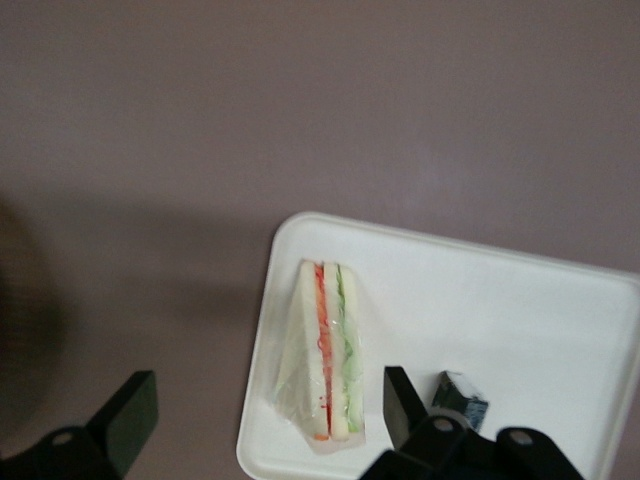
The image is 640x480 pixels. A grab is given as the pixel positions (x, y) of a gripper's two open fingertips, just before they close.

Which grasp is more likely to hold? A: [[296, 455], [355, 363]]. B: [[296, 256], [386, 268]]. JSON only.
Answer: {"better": "A", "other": "slips"}

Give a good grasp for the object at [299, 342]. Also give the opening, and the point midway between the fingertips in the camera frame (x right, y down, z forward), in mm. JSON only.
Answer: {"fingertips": [[274, 408], [384, 420]], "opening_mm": 86, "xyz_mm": [6, 130, 297]}

